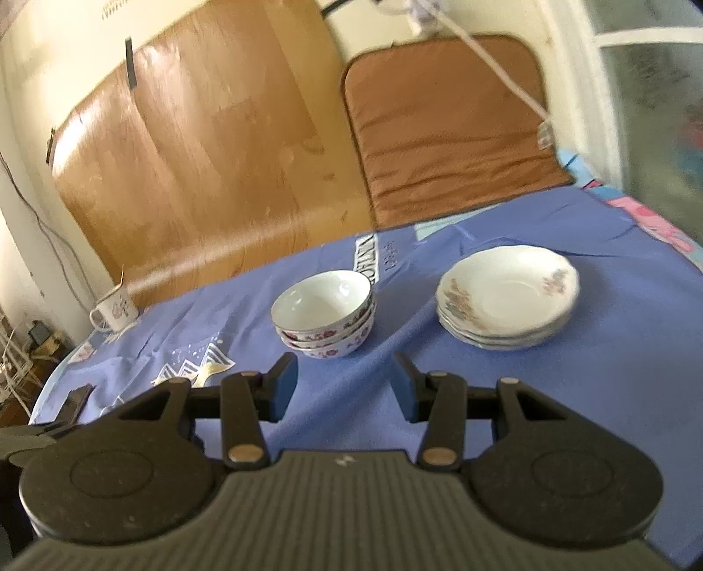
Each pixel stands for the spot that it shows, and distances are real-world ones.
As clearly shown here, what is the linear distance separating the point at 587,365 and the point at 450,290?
0.131 metres

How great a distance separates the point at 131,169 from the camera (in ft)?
1.950

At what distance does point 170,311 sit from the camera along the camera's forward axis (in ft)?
1.928

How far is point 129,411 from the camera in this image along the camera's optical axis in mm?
65

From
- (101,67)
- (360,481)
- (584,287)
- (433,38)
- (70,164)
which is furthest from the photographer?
(70,164)

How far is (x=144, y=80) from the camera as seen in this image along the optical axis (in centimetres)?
49.4

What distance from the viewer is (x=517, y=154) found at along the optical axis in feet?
1.679

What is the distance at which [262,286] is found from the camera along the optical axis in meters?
0.515

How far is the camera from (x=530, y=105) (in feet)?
1.530

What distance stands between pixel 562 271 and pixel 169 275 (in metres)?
0.766

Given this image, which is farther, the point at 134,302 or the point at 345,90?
the point at 134,302

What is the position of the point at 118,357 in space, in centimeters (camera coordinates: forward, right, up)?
(46.4, -38.8, -13.1)

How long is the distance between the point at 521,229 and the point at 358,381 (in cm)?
26.7

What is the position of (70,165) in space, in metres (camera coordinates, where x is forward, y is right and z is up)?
(0.575, -0.681, 0.292)

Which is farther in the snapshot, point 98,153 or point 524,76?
point 98,153

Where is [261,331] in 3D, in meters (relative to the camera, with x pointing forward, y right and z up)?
(0.387, -0.097, -0.060)

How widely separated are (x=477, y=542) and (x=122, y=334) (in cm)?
72.2

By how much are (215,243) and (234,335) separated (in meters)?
0.341

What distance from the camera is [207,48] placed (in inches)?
18.25

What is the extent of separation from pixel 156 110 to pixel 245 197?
0.924 feet

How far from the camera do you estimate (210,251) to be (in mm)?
682

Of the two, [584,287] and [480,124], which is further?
[480,124]

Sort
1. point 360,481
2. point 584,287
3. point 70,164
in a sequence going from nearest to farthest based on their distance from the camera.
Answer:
point 360,481
point 584,287
point 70,164
